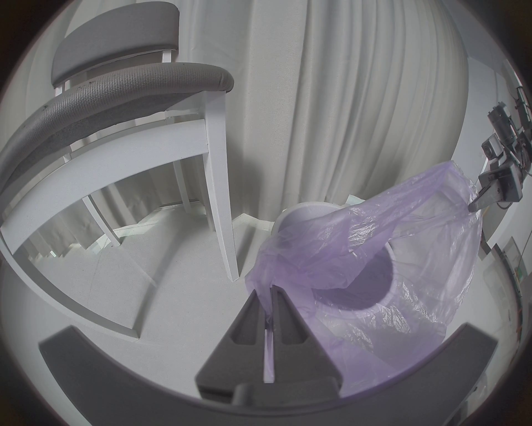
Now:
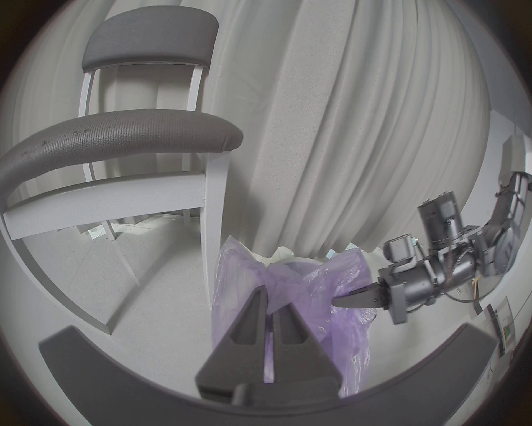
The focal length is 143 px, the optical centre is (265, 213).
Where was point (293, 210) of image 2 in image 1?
[289, 169]
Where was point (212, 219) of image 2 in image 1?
[217, 167]
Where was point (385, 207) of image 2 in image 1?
[378, 153]
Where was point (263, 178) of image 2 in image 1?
[254, 141]
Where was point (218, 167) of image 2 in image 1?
[216, 110]
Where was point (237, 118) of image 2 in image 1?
hidden
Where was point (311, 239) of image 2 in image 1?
[313, 195]
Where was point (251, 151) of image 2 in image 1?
[237, 115]
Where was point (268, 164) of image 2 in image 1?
[255, 125]
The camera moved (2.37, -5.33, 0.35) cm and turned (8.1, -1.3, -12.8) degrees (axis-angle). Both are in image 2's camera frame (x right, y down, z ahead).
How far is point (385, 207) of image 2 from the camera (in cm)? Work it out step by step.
Same point in image 1: (378, 153)
Lens distortion: too large to triangulate
Depth ≈ 59.0 cm
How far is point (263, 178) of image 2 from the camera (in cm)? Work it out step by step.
Same point in image 1: (254, 141)
Lens distortion: too large to triangulate
Depth ≈ 41.5 cm
